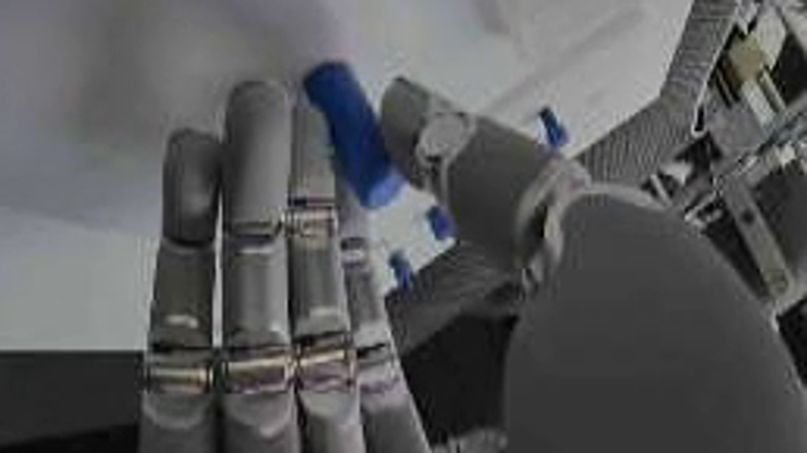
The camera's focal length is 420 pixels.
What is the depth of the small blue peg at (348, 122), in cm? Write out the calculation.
Actual size ≈ 4.1 cm
Edges: (323, 62), (383, 203)
Size in the image = √((383 − 323)² + (203 − 62)²) = 153 px
Depth = focal length × actual size ÷ size in the image = 420 × 4.1 ÷ 153 = 11.3 cm
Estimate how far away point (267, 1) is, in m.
0.102
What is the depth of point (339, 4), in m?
0.118
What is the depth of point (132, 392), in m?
0.266
